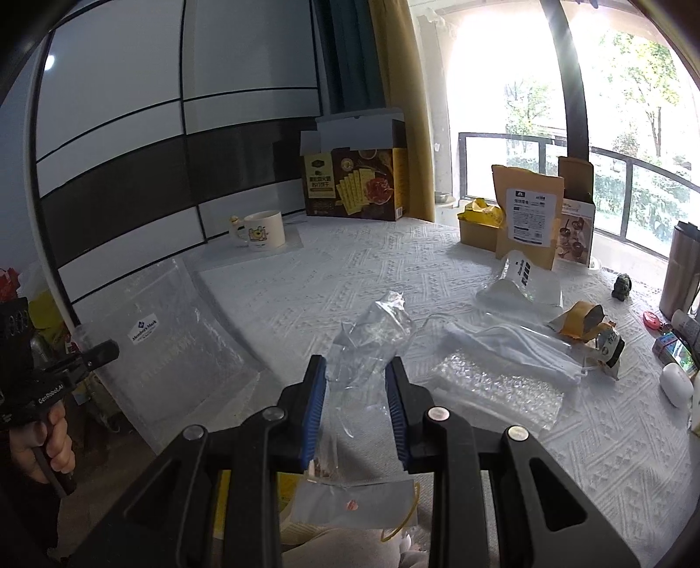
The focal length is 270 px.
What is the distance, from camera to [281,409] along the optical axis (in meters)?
0.079

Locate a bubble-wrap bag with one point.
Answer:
(495,389)

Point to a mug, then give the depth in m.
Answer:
(263,230), 0.599 m

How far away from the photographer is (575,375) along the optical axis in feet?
0.606

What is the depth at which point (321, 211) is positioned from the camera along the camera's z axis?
857 mm

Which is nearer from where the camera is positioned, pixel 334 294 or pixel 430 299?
pixel 430 299

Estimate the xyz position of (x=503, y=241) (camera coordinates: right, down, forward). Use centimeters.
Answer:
(28.5, -9.8, 44.9)

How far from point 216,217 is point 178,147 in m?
0.282

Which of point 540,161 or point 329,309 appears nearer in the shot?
point 329,309

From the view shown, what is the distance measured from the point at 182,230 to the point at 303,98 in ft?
2.164

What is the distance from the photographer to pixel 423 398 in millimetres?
88

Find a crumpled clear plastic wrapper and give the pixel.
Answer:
(372, 332)

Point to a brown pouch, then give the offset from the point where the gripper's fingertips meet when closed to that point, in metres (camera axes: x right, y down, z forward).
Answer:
(527, 214), offset (0.307, -0.175, 0.259)

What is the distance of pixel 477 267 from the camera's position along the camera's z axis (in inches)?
17.71

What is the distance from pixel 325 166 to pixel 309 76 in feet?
1.510

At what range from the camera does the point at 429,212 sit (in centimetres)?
77.7

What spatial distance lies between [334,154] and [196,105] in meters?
0.499

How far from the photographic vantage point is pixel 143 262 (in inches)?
25.75

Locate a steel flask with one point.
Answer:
(680, 267)

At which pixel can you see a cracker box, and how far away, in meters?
[355, 184], 0.752 meters

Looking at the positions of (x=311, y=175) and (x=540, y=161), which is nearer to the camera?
(x=311, y=175)

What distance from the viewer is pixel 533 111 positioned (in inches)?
55.95

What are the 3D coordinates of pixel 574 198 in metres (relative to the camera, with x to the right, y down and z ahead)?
(0.425, -0.182, 0.362)
